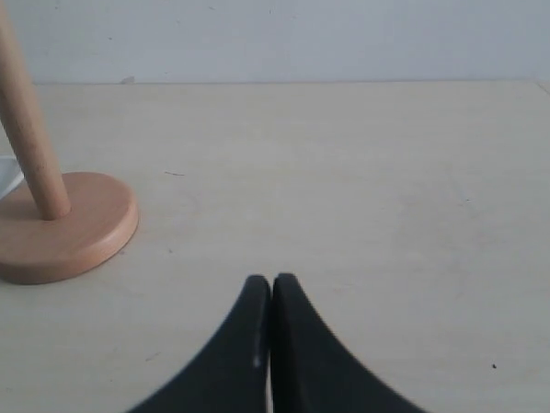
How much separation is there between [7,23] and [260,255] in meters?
0.25

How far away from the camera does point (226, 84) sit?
673mm

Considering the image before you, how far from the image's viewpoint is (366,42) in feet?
2.07

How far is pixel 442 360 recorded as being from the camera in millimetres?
303

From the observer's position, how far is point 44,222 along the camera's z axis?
387 millimetres

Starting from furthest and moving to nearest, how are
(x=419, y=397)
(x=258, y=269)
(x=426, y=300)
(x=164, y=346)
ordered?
(x=258, y=269) → (x=426, y=300) → (x=164, y=346) → (x=419, y=397)

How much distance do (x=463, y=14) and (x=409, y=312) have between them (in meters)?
0.46

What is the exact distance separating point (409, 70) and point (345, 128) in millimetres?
179

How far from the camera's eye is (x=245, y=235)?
1.316 feet

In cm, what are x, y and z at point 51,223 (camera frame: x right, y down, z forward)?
(-18.9, 1.4, 38.6)

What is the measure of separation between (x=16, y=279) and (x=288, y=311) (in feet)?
1.09

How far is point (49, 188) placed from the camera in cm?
37.2

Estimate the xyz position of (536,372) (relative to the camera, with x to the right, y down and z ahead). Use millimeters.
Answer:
(166, 105, 295)

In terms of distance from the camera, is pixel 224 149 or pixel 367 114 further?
pixel 367 114

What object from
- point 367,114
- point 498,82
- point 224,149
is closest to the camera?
point 224,149

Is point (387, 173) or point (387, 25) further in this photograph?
point (387, 25)

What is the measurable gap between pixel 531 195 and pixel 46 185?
0.44 meters

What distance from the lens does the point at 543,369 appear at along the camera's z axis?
0.975 ft

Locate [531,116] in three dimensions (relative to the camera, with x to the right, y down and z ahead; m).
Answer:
(0.323, -0.114, 0.573)

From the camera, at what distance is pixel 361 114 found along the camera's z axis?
1.926 feet

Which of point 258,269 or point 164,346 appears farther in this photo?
point 258,269

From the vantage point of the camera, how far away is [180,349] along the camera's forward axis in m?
0.31

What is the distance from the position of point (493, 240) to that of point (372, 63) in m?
0.35
